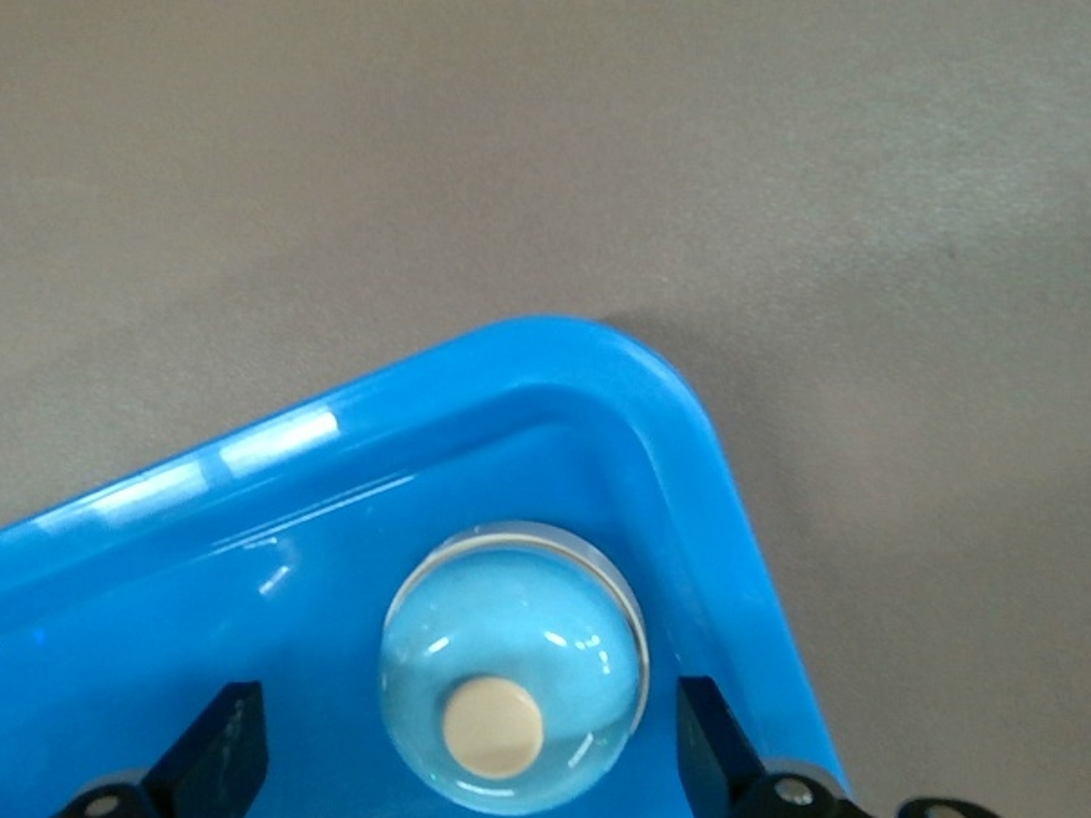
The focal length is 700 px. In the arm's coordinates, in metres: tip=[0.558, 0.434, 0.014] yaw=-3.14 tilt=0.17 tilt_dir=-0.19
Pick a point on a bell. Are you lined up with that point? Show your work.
Bell: at (512, 690)
Where the gripper would land: (469, 692)
Offset right in the picture ≈ 0.014 m
Offset up in the picture ≈ 0.012 m
Picture right, in the arm's axes = (cos(yaw), sin(yaw)) = (cos(-3.14), sin(-3.14)) = (-1.000, -0.002)
Picture up, in the arm's axes = (-sin(yaw), cos(yaw)) = (0.002, -1.000)
Move = offset right * picture right + offset up * picture up = 0.014 * (-1.000, -0.002) + 0.012 * (0.002, -1.000) = (-0.014, -0.012) m
Goal = tip + move = (0.558, 0.434) + (-0.014, -0.012) = (0.544, 0.422) m
Length of the move = sqrt((-0.014)^2 + (-0.012)^2) = 0.018 m
Lined up (within 0.02 m)? 0.018 < 0.02, so yes
